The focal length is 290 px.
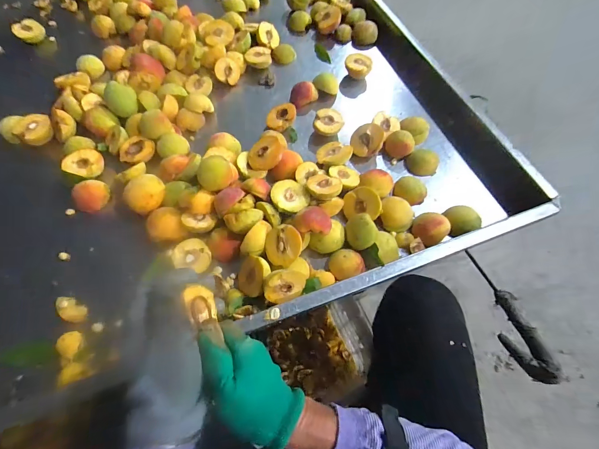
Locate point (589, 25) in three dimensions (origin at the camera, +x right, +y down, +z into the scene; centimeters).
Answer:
(97.1, -66.7, 98.4)

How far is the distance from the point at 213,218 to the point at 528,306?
3.494 feet

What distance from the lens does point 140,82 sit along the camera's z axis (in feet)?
1.955

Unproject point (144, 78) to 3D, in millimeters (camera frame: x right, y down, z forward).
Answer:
(-314, -295, 595)

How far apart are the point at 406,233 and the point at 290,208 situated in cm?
20.4

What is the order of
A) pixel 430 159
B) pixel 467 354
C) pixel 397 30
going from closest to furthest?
pixel 467 354 → pixel 430 159 → pixel 397 30

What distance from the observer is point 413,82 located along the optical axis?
746mm

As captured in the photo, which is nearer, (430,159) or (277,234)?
(277,234)

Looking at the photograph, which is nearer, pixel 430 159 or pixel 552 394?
pixel 430 159

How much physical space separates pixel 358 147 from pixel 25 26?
876 millimetres

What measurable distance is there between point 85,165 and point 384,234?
0.562m

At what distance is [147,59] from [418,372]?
2.673ft

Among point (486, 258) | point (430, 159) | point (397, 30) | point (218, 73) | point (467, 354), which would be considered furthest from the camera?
point (486, 258)

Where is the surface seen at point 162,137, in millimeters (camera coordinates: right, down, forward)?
(-259, -164, 555)

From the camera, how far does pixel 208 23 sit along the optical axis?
71.1cm

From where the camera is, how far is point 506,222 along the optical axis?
0.482m

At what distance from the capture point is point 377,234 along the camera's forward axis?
1.545ft

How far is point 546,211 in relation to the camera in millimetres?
457

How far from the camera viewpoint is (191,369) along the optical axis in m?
0.259

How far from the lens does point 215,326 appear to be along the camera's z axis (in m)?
0.286

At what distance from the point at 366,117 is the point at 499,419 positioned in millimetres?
850

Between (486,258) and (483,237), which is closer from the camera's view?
(483,237)

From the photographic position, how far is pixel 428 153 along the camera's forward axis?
56.6 cm
